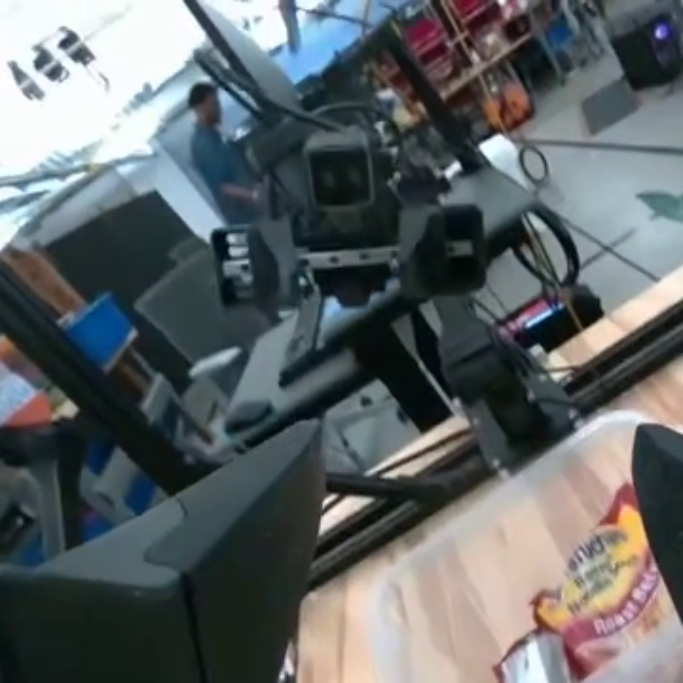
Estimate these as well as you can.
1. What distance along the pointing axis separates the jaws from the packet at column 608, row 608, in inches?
About 9.3 in along the axis.
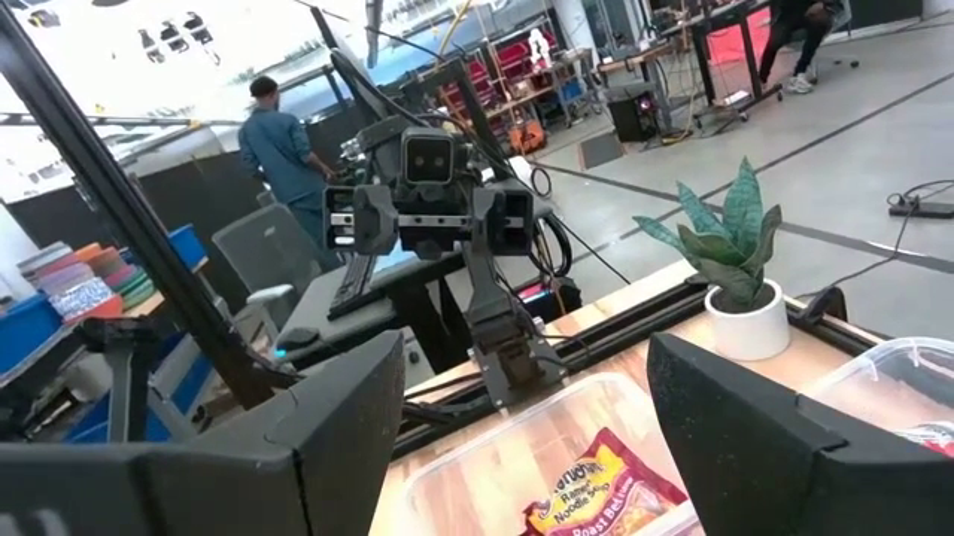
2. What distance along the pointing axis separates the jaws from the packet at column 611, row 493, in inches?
About 9.9 in along the axis.
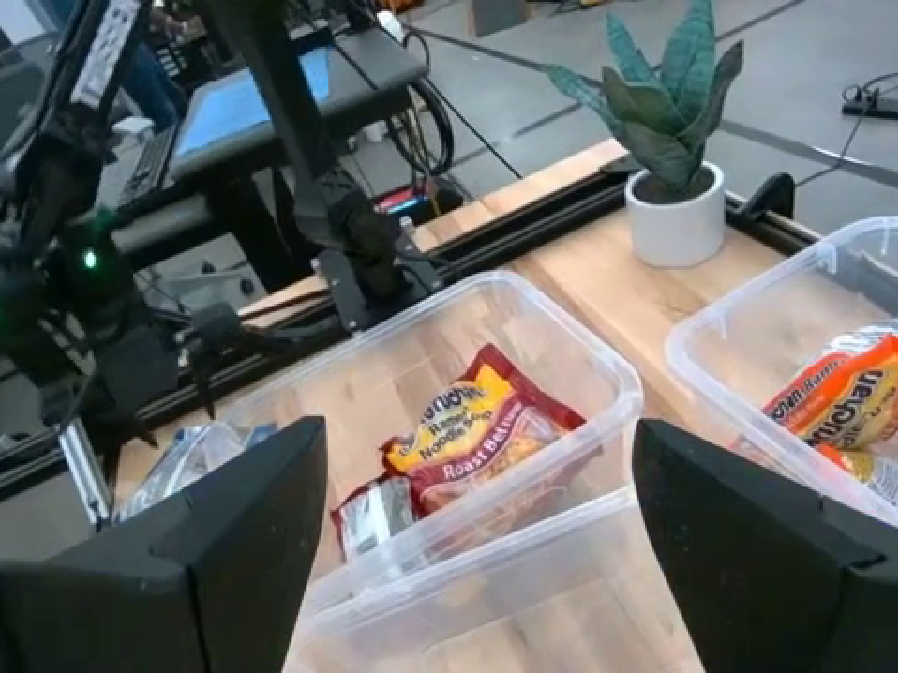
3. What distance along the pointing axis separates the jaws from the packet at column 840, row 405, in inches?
About 8.6 in along the axis.
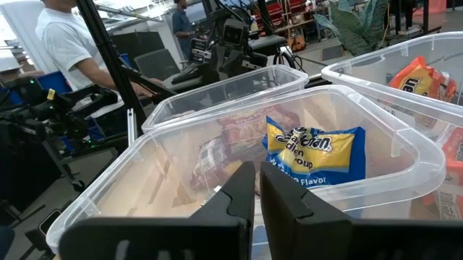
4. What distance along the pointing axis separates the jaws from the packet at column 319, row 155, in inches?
About 4.1 in along the axis.
